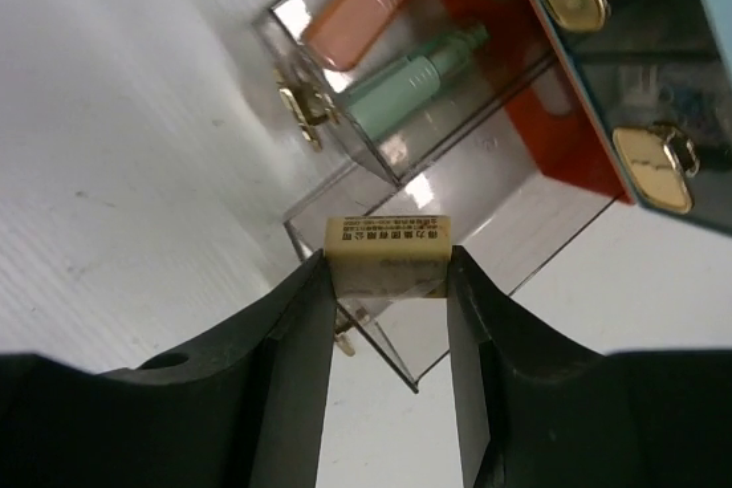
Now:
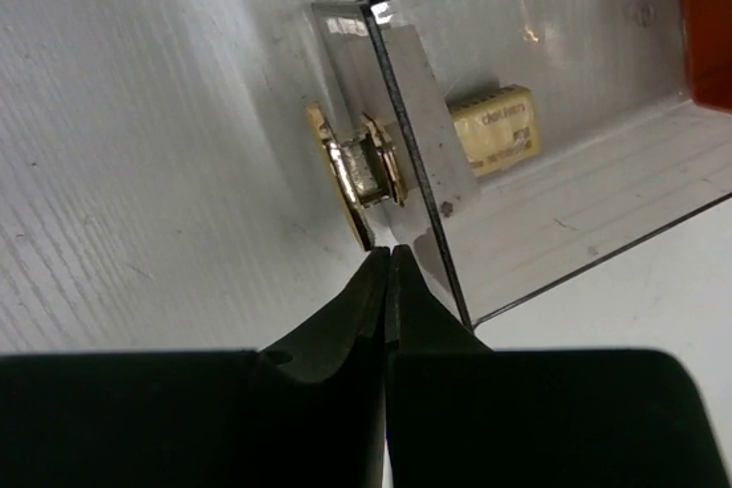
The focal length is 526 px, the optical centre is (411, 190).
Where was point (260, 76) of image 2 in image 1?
[267, 265]
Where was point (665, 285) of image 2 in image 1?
[573, 291]
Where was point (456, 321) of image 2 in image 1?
on the gripper
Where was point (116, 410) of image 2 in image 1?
on the gripper
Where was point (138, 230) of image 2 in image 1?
hidden
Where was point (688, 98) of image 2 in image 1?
[538, 175]
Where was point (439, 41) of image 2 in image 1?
[364, 207]
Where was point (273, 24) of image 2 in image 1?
[266, 235]
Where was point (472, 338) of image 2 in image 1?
on the gripper
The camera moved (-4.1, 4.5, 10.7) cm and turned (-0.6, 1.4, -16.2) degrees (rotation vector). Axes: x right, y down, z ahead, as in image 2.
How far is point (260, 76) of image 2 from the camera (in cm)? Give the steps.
In image 1: (267, 265)
Lens distortion: small
Without the rotation = (267, 265) rotated by (0.6, -1.4, 16.2) degrees = (239, 215)
Parallax in y = 215 − 76 = 139 px
Pixels from centre = 215 − 190 = 25 px
Depth = (focal length × move down − pixels from centre × move ahead) / parallax = (526 × 4.5 − 25 × 10.7) / 139 = (2367 − 267.5) / 139 = 2099.5 / 139 = 15.1 cm
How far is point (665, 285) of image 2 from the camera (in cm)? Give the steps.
In image 1: (573, 291)
Lens distortion: small
Without the rotation = (573, 291) rotated by (0.6, -1.4, 16.2) degrees = (525, 324)
Parallax in x = 525 − 665 = -140 px
Pixels from centre = 525 − 411 = 114 px
Depth = (focal length × move right − pixels from centre × move ahead) / parallax = (526 × (-4.1) − 114 × 10.7) / (-140) = (-2156.6 − 1219.8) / (-140) = -3376.4 / (-140) = 24.1 cm
